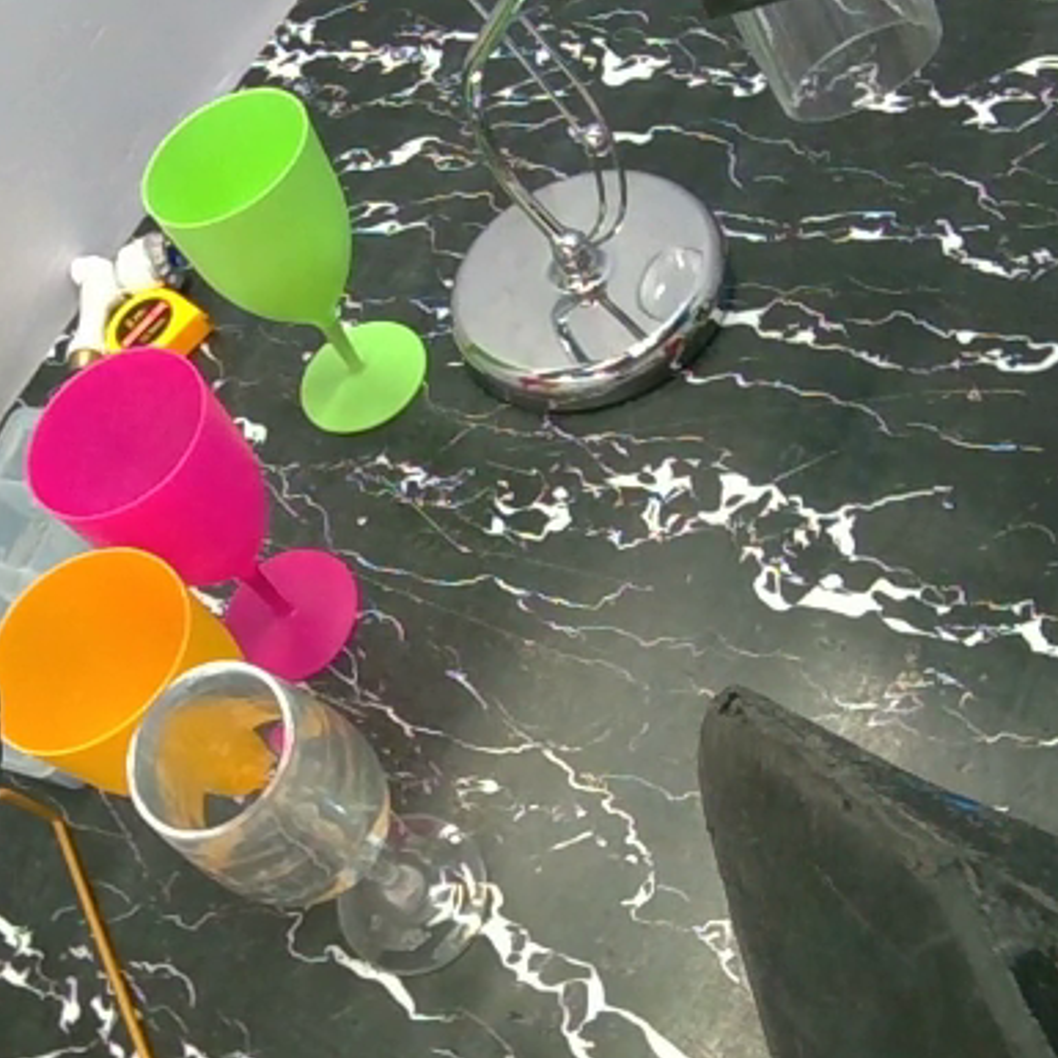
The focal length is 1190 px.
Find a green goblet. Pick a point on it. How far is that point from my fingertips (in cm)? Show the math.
Where the fingertips would meet: at (344, 705), depth ≈ 14.9 cm
Green goblet: at (226, 166), depth ≈ 56.1 cm
Forward = object depth − fingertip depth = 56.1 − 14.9 = 41.2 cm
Right of the fingertips ≈ -6.2 cm
Down from the fingertips ≈ -20.6 cm
Straight-line distance = √(forward² + right² + down²) = √(41.2² + (-6.2)² + (-20.6)²) = 46.5 cm
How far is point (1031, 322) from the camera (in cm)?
52.3
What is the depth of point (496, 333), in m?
0.617
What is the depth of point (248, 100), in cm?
54.8
